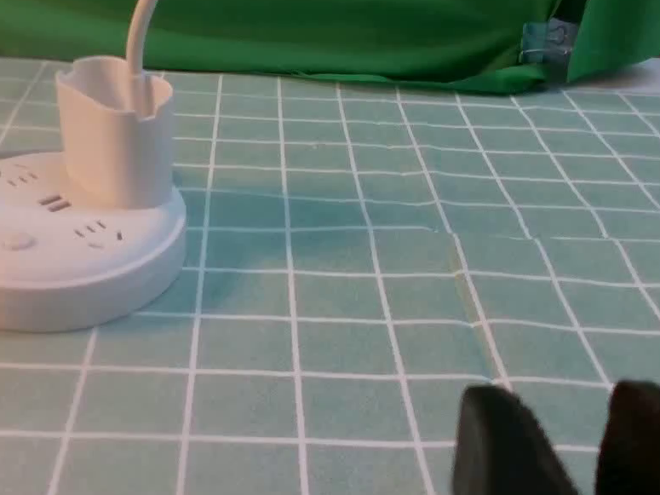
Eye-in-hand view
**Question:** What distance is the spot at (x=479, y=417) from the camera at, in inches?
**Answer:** about 4.0 in

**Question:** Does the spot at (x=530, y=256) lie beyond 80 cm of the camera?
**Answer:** no

